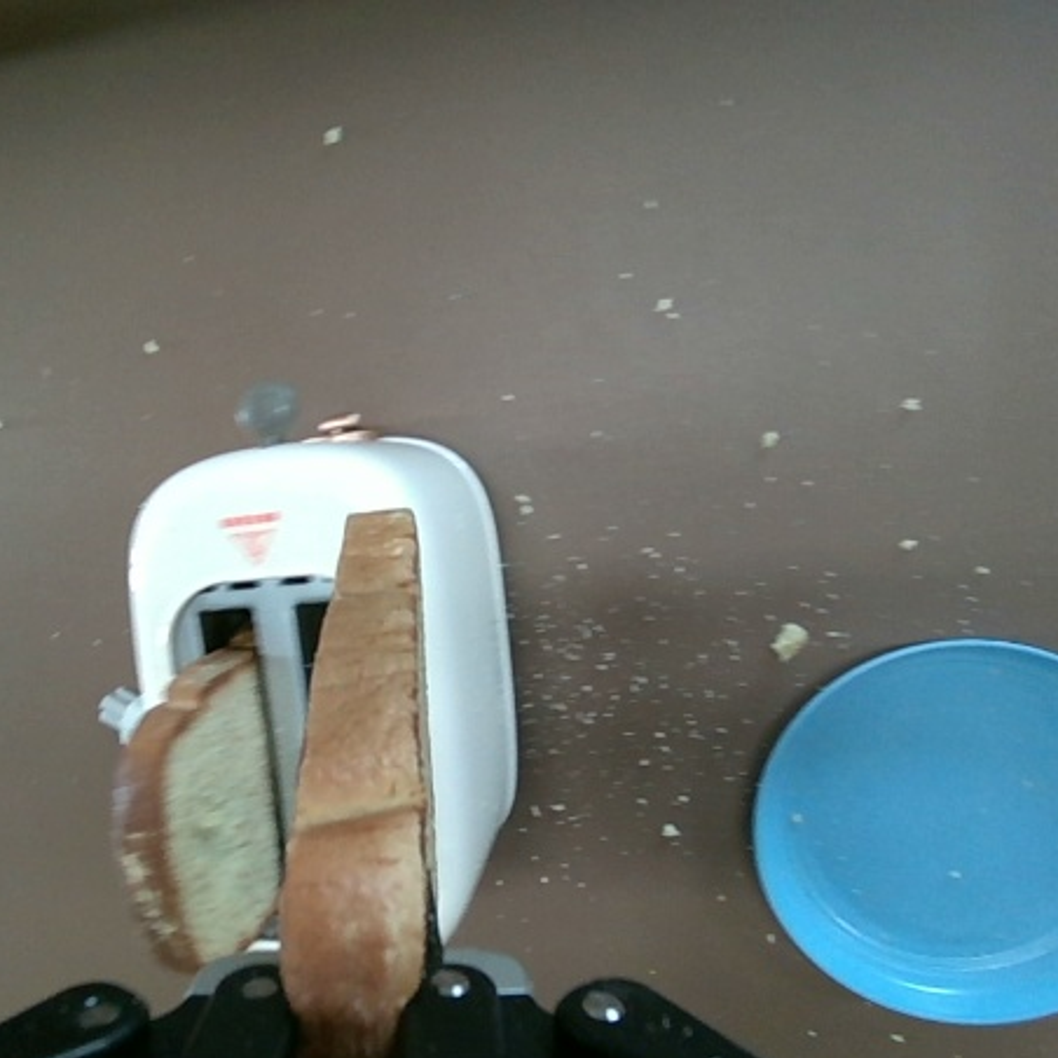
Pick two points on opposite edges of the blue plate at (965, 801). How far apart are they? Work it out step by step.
True size ~ 19.4 cm
Opposite edges: (962, 642), (962, 1021)
Size in the image = 1021 - 642 = 379 px
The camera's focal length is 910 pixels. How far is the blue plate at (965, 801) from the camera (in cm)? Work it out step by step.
Distance from the camera = focal length * true size / size in the image = 910 * 19.4 / 379 = 46.6 cm
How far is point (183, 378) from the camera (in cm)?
52.1
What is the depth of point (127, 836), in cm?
29.7
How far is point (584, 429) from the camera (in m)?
0.479
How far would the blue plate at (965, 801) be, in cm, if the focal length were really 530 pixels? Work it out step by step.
Distance from the camera = focal length * true size / size in the image = 530 * 19.4 / 379 = 27.1 cm
